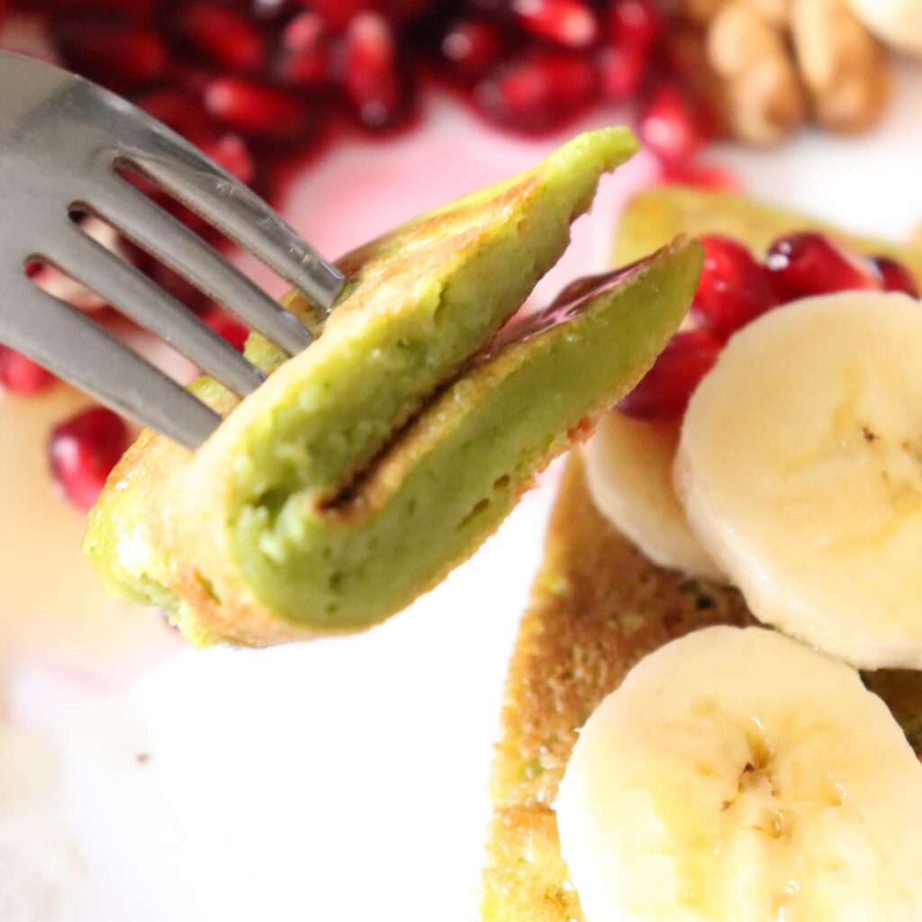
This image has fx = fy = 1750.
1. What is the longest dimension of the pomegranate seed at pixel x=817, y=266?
1.4cm
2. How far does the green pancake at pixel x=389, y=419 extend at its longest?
5.5cm
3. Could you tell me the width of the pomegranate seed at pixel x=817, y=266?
0.7cm
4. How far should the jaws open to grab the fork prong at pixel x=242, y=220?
0.5cm
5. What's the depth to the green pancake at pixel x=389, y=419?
14.7cm
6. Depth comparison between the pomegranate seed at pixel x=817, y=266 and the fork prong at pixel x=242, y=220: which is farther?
The pomegranate seed
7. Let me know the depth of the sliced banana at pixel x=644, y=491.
19.0cm
